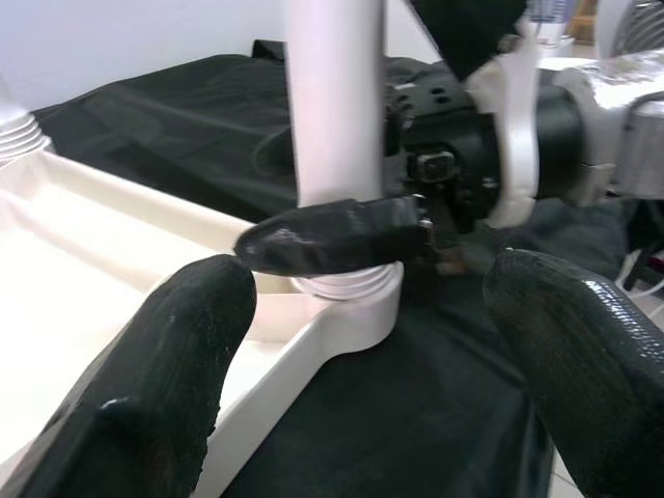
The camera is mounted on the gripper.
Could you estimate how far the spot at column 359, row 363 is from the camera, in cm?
roughly 21.1 cm
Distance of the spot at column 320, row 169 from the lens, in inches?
roughly 6.6 in
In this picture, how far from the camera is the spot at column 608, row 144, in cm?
roughly 16.1 cm
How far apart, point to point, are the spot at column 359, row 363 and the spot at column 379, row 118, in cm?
roughly 11.8 cm
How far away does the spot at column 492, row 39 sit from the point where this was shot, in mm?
roughly 129 mm
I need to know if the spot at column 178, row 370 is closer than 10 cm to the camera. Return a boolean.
true
